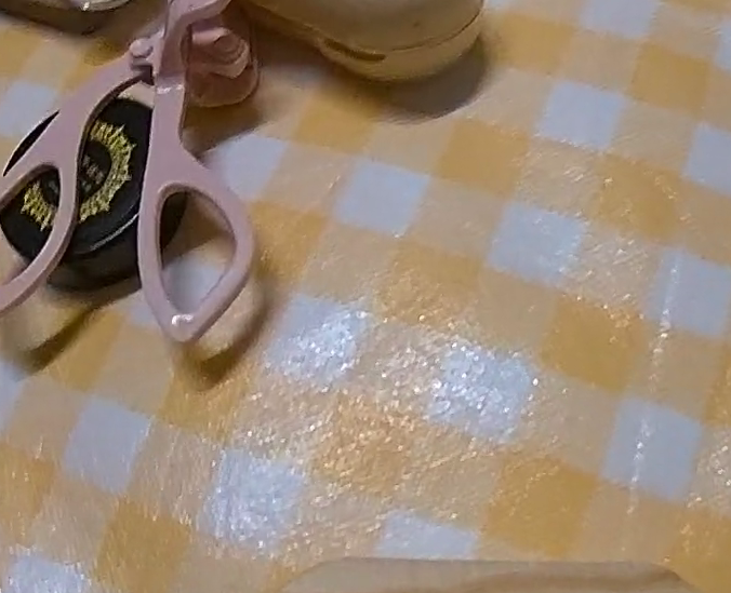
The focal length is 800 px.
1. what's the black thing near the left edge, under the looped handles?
round black container with a gold design
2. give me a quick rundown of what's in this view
A shiny checked cloth in yellow and white covers the surface. At the upper left, a pink tool with two looped handles lies over a round black container with a gold design, and a smooth cream object sits at the top. Part of a beige object shows along the bottom edge, and the middle and right of the cloth are clear.
3. If I'm looking through this camera, how far away is the yellow-checked tabletop at pixel (588, 381) in millimetres? Just the number.
169
4. From where this photo was taken, how far away is the point at (287, 100) in millimetres? Just the number.
208
